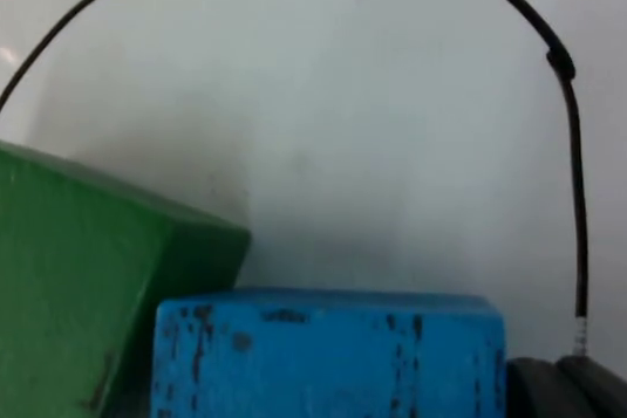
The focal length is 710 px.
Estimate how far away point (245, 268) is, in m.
0.159
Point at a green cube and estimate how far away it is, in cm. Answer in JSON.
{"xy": [31, 292], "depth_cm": 11.4}
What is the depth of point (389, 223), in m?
0.154
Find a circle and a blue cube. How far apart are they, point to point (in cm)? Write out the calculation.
Circle: at (576, 210), depth ~ 14.6 cm
Blue cube: at (329, 385), depth ~ 10.1 cm
Offset across the image ~ 5.9 cm
Depth offset = 14.6 - 10.1 = 4.5 cm
Total distance = sqrt(offset across the image**2 + depth offset**2) = sqrt(5.9**2 + 4.5**2) = 7.4 cm
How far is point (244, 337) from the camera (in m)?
0.104
